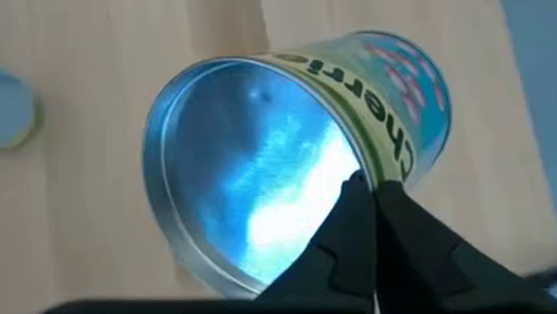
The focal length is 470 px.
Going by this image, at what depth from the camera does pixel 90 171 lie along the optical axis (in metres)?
0.42

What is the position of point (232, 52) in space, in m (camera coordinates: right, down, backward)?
(-0.045, -0.105, -0.462)

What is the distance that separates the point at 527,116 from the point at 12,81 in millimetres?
420

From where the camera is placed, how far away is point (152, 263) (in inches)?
16.72

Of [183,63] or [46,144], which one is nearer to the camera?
[46,144]

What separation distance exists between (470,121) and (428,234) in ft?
0.96

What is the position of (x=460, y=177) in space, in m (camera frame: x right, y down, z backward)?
(0.135, 0.015, -0.331)

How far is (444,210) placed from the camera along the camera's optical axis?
325mm

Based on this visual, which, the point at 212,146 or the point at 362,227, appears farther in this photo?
the point at 212,146

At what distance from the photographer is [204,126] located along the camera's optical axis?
0.14 metres

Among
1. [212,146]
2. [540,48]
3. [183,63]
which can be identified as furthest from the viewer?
[540,48]

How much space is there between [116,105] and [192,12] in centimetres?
11.8

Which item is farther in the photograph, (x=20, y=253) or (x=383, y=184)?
(x=20, y=253)

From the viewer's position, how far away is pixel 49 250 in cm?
40.9

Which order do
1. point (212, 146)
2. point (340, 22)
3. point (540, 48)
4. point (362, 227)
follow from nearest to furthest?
point (362, 227) < point (212, 146) < point (340, 22) < point (540, 48)

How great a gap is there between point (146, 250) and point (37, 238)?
8.8 cm

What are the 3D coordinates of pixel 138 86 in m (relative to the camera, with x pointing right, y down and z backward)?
(-0.130, -0.066, -0.440)

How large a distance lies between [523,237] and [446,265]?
1.036 feet

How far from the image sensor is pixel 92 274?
0.41m

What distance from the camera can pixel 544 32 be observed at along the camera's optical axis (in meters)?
1.56

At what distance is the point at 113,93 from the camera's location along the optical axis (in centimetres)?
43.5

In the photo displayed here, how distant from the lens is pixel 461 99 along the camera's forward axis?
13.39 inches

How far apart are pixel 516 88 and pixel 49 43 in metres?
0.41
